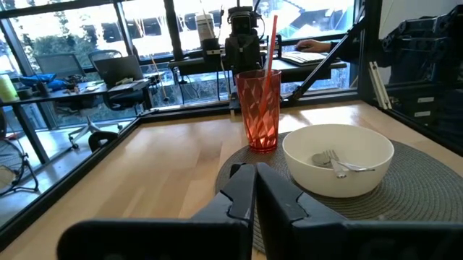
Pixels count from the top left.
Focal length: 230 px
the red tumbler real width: 7.2 cm
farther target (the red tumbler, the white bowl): The red tumbler
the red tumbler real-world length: 17.2 cm
